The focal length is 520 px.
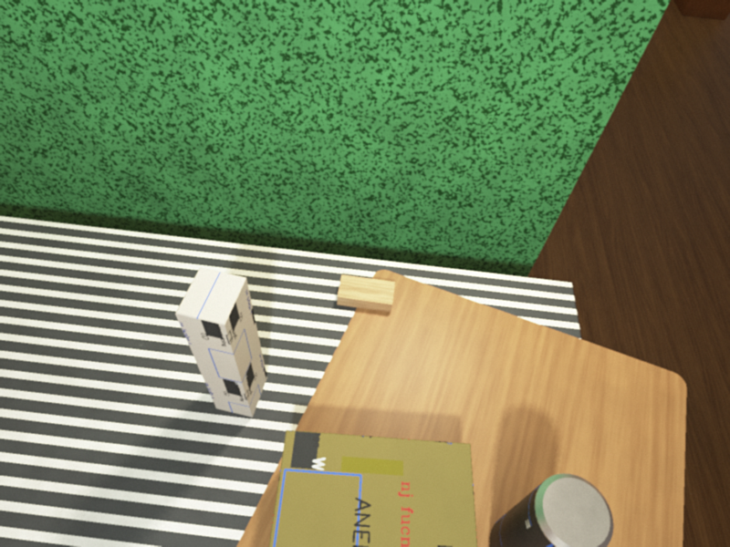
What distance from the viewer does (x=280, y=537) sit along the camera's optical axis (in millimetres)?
395

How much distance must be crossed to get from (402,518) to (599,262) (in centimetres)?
135.7

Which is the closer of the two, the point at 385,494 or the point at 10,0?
the point at 385,494

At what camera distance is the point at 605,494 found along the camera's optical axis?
1.605ft

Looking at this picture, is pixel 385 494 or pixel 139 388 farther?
pixel 139 388

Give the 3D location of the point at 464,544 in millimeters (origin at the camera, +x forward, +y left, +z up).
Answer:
(399, -77, -208)

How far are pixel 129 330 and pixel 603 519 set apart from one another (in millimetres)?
480

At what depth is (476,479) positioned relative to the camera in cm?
49.0

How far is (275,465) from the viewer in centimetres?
48.8

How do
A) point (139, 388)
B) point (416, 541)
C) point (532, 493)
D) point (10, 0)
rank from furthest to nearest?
point (10, 0) > point (139, 388) > point (416, 541) > point (532, 493)

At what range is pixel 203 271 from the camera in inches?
15.76

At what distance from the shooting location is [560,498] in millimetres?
355

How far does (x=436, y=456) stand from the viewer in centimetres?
43.9

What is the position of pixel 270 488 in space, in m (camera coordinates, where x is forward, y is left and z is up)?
(0.475, 0.086, -0.196)

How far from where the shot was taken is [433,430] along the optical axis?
1.695 feet

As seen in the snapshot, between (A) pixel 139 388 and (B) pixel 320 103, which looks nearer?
(A) pixel 139 388

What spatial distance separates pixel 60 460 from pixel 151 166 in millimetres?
426

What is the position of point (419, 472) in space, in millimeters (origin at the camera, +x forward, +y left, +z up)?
(430, -45, -165)

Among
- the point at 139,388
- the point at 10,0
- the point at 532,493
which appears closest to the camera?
the point at 532,493

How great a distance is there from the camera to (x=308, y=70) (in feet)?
1.979

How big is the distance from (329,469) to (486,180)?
0.446 meters

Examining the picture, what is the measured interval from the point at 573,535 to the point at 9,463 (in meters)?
0.481

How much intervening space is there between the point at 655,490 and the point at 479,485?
0.554 feet
